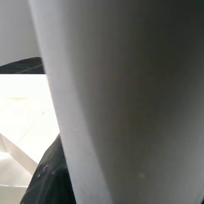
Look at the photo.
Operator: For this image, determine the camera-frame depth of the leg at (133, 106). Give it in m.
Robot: 0.049 m
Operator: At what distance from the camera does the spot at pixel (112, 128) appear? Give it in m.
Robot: 0.053 m
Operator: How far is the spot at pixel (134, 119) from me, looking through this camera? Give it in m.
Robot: 0.050 m
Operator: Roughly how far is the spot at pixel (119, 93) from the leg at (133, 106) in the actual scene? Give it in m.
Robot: 0.005 m
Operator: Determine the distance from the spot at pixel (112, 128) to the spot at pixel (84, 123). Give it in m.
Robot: 0.010 m
